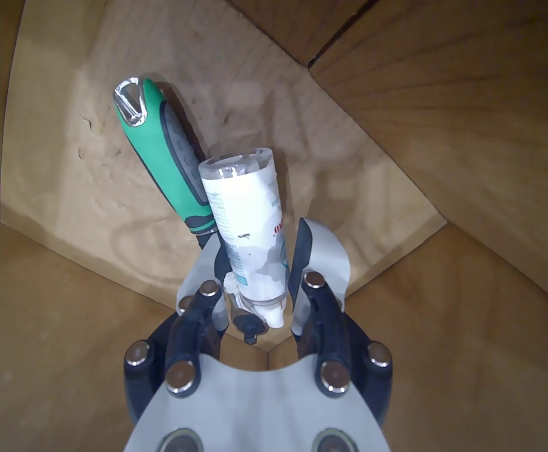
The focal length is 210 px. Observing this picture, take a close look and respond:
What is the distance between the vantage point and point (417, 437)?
101mm

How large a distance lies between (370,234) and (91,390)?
228 millimetres

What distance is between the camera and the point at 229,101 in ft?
0.374

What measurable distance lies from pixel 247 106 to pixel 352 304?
186mm

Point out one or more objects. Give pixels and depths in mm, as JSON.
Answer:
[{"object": "tube", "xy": [241, 202], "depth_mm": 103}]

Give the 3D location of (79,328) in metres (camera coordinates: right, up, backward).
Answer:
(-0.141, -0.078, -0.150)

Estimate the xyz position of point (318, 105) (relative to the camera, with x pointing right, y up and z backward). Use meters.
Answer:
(0.029, 0.068, -0.115)

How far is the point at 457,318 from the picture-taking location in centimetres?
11.8

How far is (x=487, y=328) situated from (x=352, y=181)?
0.112 m

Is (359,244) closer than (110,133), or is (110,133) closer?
(110,133)

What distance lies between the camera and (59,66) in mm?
103

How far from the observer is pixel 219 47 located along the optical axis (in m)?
0.101

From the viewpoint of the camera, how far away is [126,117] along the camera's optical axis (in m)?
0.098

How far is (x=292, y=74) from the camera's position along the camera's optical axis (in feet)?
0.352

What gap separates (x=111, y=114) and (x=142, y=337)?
17.1 cm

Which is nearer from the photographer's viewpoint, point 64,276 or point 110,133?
point 110,133

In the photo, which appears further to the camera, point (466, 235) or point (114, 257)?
point (114, 257)

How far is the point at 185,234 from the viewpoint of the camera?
0.530 feet
